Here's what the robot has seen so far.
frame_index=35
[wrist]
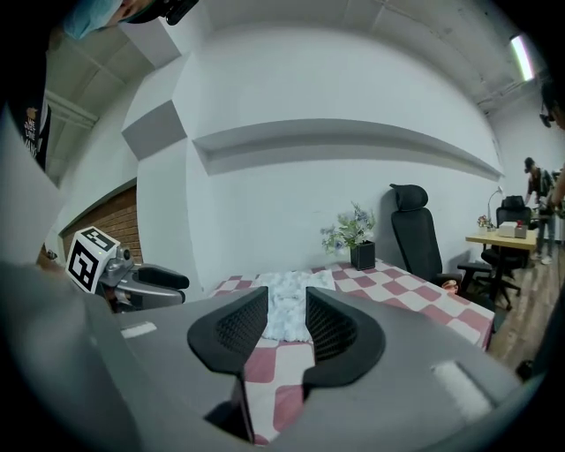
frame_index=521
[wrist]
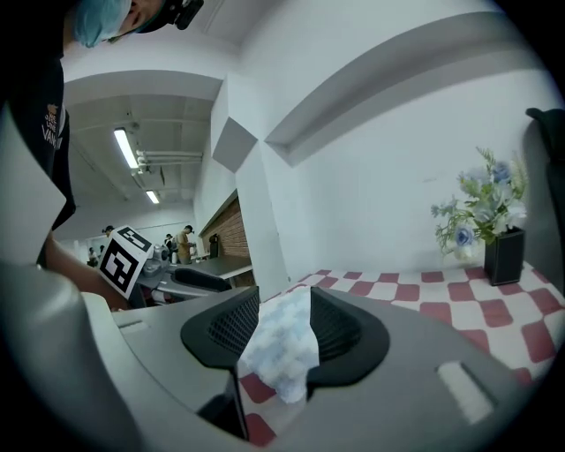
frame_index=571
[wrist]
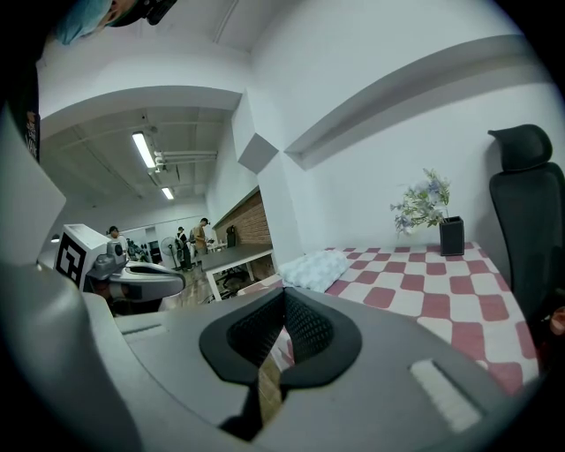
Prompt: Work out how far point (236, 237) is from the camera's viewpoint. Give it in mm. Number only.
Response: 2847

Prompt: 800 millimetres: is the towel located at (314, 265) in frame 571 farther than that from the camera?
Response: Nope

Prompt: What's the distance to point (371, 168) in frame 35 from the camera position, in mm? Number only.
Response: 685

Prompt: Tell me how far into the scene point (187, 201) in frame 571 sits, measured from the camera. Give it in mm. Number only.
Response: 4473

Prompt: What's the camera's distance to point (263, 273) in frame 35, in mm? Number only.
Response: 705

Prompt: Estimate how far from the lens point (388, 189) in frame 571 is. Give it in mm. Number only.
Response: 548

